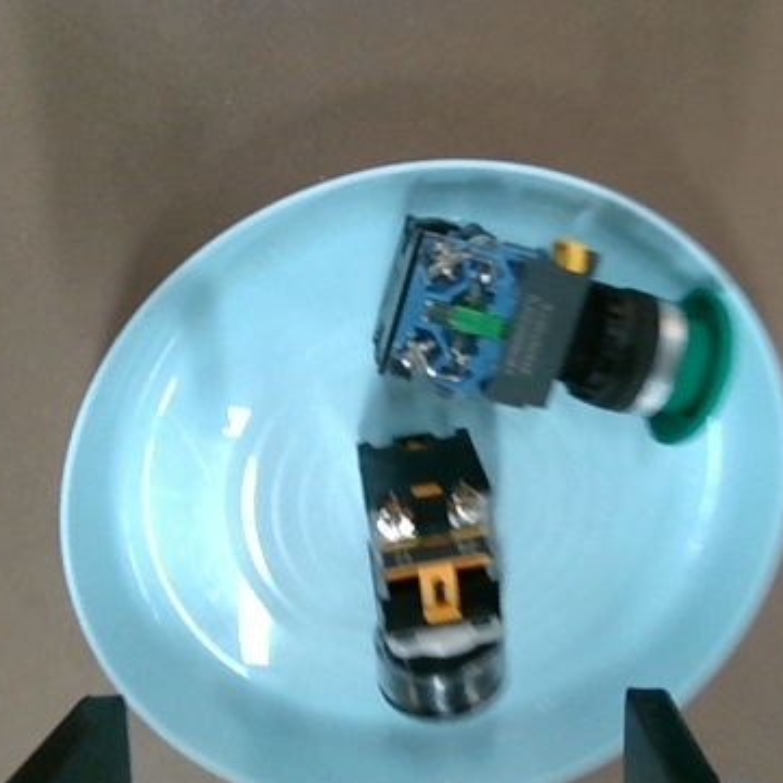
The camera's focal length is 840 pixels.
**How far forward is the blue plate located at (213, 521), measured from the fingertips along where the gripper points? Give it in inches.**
2.3 inches.

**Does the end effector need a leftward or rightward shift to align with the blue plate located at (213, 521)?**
Left.

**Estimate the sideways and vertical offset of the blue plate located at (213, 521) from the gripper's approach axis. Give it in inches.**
Left 1.9 inches, then up 0.9 inches.

